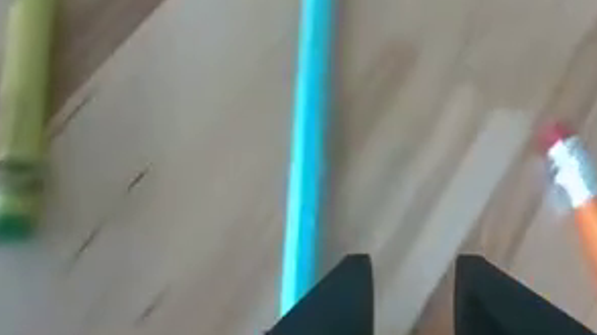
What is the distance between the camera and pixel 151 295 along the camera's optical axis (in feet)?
0.436

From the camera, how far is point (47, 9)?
0.500 feet

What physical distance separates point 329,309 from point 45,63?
97mm

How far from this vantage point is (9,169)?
5.44 inches

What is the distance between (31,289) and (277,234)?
4.9cm

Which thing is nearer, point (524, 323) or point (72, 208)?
point (524, 323)

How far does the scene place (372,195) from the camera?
14.3cm

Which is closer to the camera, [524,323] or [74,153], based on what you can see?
[524,323]

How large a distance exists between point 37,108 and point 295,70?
5.6 cm

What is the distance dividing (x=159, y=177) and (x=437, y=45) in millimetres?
72

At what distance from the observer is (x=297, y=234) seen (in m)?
0.135

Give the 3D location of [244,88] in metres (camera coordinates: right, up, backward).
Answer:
(-0.012, 0.018, -0.151)

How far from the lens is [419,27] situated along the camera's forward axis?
160mm

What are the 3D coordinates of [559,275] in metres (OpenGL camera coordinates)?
(0.057, -0.024, -0.139)

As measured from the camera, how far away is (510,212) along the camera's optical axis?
0.144 meters

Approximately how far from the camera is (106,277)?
5.27 inches

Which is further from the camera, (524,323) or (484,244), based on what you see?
(484,244)

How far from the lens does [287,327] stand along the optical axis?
0.078 m

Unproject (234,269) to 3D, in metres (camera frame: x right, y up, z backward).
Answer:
(-0.013, -0.021, -0.136)

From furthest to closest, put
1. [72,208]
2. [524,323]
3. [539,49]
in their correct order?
[539,49] > [72,208] > [524,323]

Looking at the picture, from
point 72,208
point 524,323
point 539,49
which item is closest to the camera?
point 524,323

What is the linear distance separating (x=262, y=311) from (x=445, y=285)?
0.127 feet

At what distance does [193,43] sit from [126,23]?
0.016 meters
